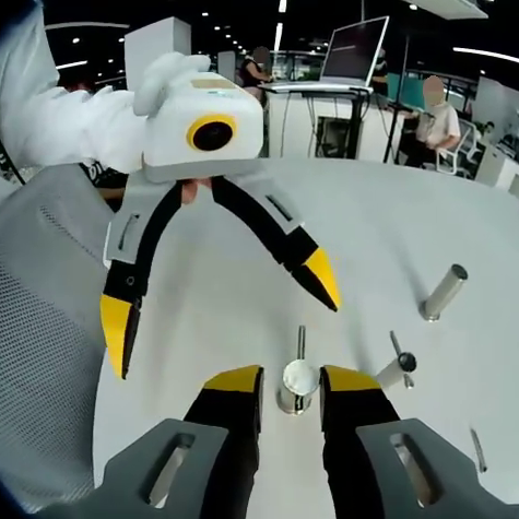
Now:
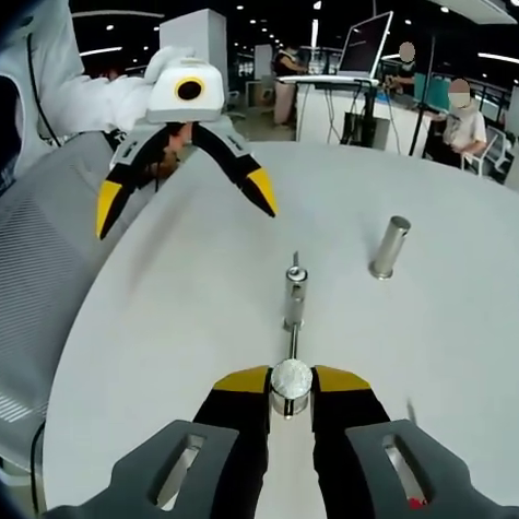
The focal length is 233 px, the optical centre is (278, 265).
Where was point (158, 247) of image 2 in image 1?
[178, 314]
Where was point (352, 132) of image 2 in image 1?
[322, 134]
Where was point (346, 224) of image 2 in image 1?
[383, 261]
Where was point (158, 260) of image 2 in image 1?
[185, 333]
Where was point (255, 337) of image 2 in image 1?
hidden
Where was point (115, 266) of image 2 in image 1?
hidden
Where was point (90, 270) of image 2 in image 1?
[91, 343]
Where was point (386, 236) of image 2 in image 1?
[442, 283]
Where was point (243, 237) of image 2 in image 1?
[283, 293]
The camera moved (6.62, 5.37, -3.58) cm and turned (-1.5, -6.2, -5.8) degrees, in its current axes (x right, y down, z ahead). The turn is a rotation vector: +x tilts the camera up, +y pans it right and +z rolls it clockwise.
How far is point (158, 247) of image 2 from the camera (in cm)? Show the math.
Same point in image 1: (178, 314)
Lens distortion: too large to triangulate
Estimated depth ~ 25.1 cm
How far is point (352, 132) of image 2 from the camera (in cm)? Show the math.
Same point in image 1: (322, 134)
Lens distortion: too large to triangulate
Estimated depth ~ 218.8 cm
